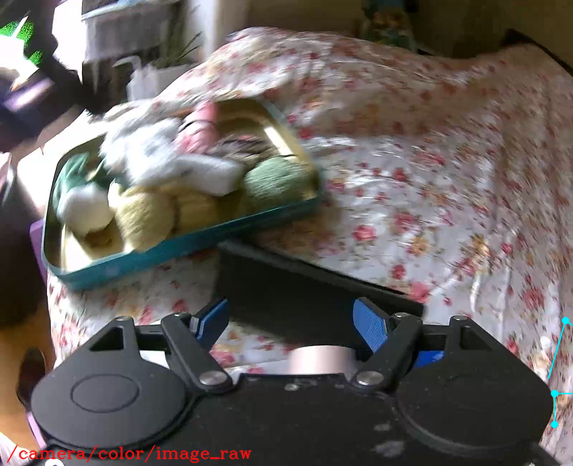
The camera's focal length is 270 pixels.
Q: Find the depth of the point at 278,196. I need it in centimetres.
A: 24
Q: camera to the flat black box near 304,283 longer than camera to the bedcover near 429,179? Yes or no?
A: no
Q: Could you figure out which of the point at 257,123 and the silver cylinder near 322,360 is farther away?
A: point at 257,123
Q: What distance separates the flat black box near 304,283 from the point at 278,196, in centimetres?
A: 9
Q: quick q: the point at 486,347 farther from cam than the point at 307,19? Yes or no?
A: no
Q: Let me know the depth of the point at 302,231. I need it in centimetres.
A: 27
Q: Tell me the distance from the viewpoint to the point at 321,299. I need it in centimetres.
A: 19
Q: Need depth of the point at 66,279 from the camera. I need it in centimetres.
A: 16
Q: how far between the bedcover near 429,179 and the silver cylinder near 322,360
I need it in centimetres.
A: 28
